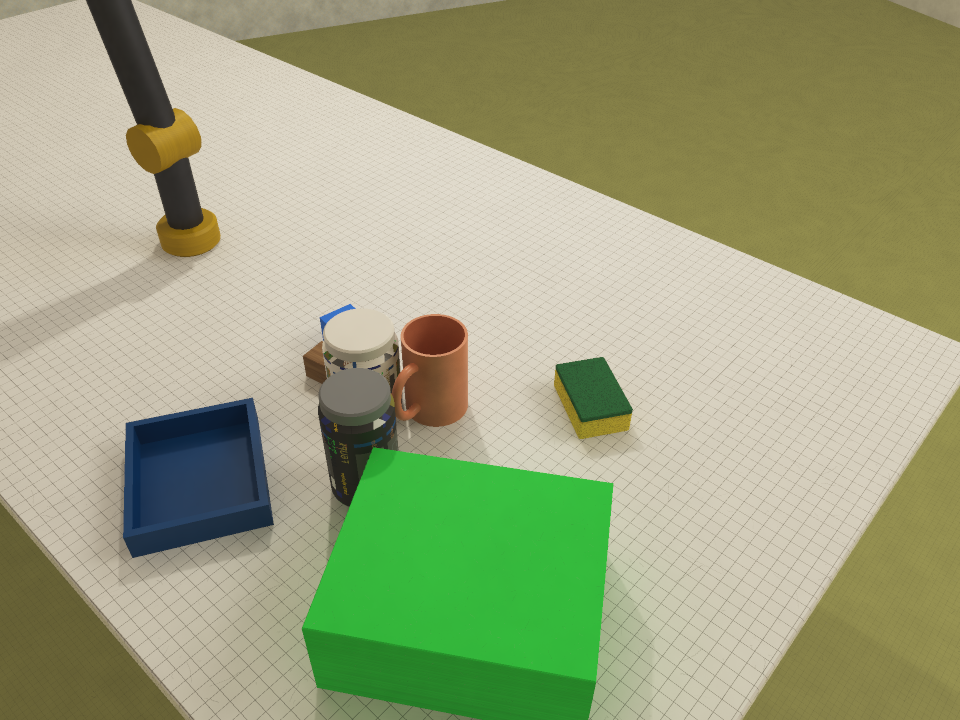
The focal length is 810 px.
**the depth at the mug @ x=433, y=374 in meters?**
0.808 m.

**I want the one farther from the camera, the sponge @ x=592, y=398 or the jar @ x=354, y=425.**
The sponge.

**From the camera, how far is pixel x=261, y=453 in meters?**
0.794 m.

**Identify the one closer to the camera: pixel x=232, y=375 or pixel x=295, y=628.**
Pixel x=295, y=628.

**depth check: pixel x=510, y=578 beyond the tray @ x=194, y=477?**
Nope.

